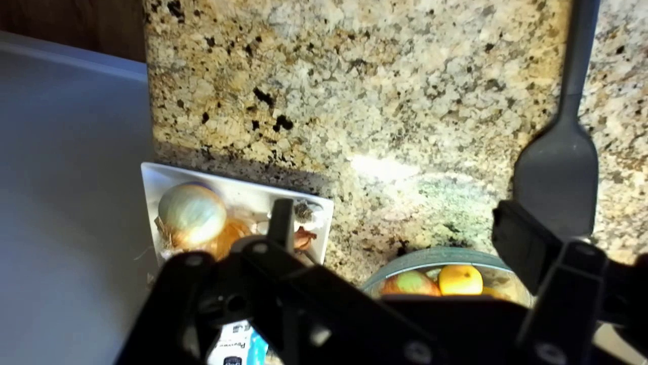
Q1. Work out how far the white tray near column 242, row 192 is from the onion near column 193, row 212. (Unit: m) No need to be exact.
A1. ~0.07 m

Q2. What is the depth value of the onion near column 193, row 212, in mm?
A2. ~483 mm

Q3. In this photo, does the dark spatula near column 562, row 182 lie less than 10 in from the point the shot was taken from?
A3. nope

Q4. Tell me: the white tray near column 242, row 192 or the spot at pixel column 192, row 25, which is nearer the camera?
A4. the spot at pixel column 192, row 25

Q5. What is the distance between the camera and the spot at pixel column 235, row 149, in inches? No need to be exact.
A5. ~20 in

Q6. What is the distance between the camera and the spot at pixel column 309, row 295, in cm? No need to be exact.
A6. ~9 cm

